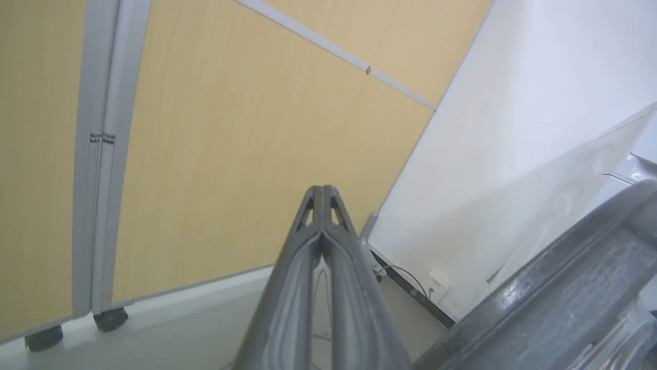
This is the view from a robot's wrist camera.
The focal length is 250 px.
Operator: Find a wooden panel. Give the pixel, then the depth in cm.
Robot: [205, 154], 52.9 centimetres
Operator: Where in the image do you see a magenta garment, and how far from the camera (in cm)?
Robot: I can't find the magenta garment in this picture.
Operator: point [102, 239] or point [436, 255] nearer to camera
Robot: Going with point [102, 239].
